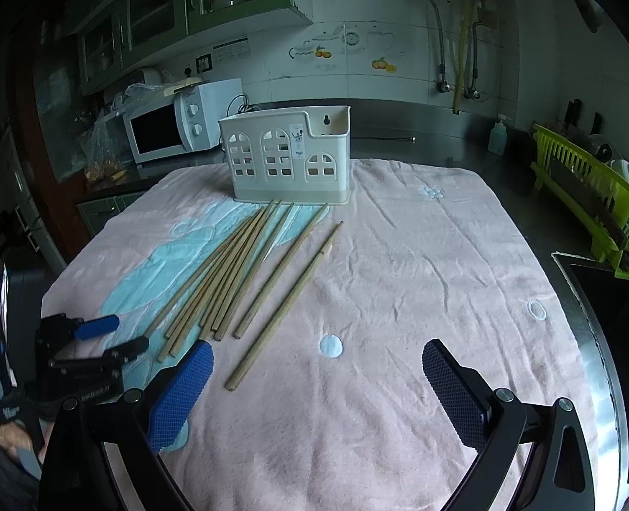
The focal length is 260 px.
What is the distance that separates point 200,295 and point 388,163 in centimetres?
44.9

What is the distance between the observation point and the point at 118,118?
32.40 inches

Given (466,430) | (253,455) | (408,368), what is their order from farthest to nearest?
(408,368) > (253,455) > (466,430)

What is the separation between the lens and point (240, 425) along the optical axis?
0.151 metres

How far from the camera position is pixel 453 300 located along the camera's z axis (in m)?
0.226

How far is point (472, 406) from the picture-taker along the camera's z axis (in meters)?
0.059

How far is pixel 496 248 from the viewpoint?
28.3 cm

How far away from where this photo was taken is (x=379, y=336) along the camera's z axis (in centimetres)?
20.5

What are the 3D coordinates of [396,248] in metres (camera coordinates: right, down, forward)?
(0.097, -0.009, 0.295)

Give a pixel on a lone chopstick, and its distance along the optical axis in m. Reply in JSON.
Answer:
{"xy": [285, 305], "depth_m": 0.235}

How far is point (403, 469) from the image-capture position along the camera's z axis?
0.117m

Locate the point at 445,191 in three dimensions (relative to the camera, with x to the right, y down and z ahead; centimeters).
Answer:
(23.5, -11.8, 41.2)

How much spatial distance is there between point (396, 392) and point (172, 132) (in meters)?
1.004

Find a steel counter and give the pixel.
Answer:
(601, 341)

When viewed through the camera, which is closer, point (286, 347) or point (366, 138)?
point (286, 347)

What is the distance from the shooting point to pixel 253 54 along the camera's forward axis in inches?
33.18

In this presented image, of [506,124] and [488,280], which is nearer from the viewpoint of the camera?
[488,280]

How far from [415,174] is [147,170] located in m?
0.908

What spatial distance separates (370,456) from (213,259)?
0.269m
